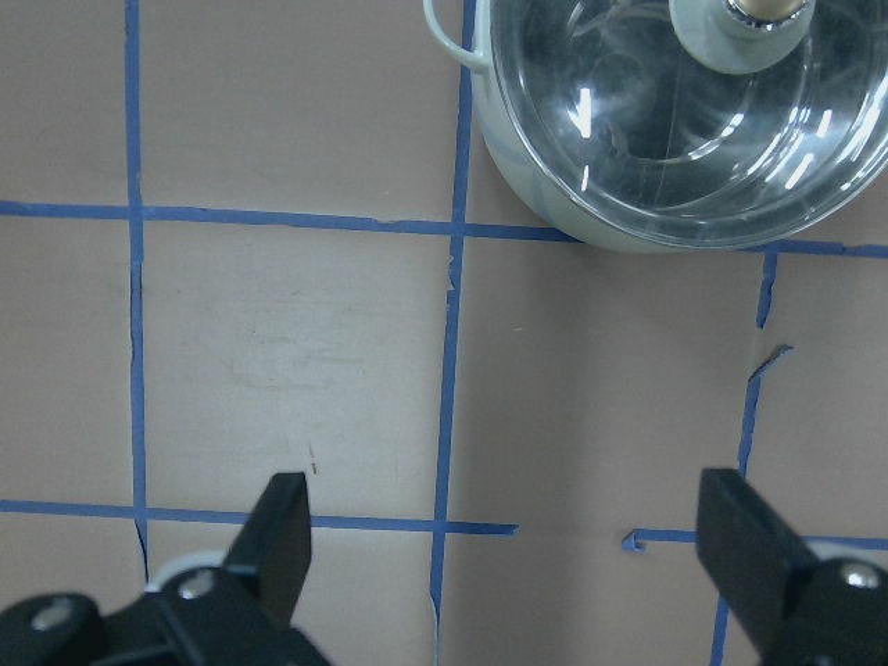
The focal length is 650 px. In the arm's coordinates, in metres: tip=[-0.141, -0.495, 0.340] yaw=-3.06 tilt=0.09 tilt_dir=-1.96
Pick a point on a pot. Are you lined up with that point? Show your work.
Pot: pixel (652, 125)
Where the gripper would land: (463, 324)
Gap right in the picture ≈ 0.123 m
Gap up in the picture ≈ 0.135 m
Picture right, in the arm's axes = (cos(yaw), sin(yaw)) = (cos(-3.06), sin(-3.06)) = (-0.997, -0.082)
Picture up, in the arm's axes = (-sin(yaw), cos(yaw)) = (0.082, -0.997)
Move = gap right · picture right + gap up · picture up = 0.123 · (-0.997, -0.082) + 0.135 · (0.082, -0.997) = (-0.112, -0.145) m
Goal = tip + move = (-0.141, -0.495) + (-0.112, -0.145) = (-0.253, -0.640) m
Length of the move = √((-0.112)² + (-0.145)²) = 0.183 m
Lined up (within 0.02 m)? 0.183 ≥ 0.02, so no
